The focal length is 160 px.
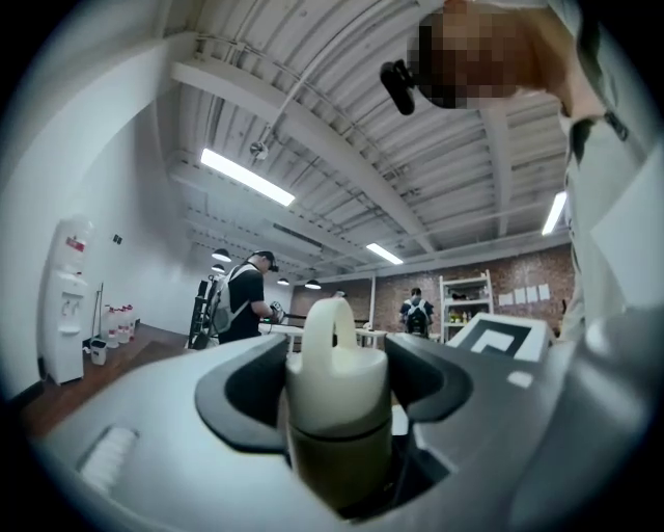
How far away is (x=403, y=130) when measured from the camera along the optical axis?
126.3 cm

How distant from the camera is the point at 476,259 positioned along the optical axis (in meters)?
2.761

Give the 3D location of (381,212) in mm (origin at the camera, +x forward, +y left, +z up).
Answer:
(2662, -849, 878)

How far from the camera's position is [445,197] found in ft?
6.677

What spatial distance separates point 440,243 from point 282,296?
4.772 metres

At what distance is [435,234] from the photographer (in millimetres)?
2973

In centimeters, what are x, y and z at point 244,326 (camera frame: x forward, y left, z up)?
(83.0, 54.0, -39.5)

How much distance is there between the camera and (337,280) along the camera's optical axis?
5.560 meters

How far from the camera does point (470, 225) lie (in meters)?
2.453

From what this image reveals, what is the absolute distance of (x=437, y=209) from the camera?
2320 mm

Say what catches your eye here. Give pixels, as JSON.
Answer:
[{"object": "lid", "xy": [334, 333]}]

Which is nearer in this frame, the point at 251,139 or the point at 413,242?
the point at 251,139

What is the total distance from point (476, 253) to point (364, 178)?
125.16 inches

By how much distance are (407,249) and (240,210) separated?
13.314 ft

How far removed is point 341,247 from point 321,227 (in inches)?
29.44

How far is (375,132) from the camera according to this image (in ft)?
4.433

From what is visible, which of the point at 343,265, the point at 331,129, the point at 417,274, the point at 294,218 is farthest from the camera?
the point at 343,265

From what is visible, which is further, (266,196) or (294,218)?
(294,218)
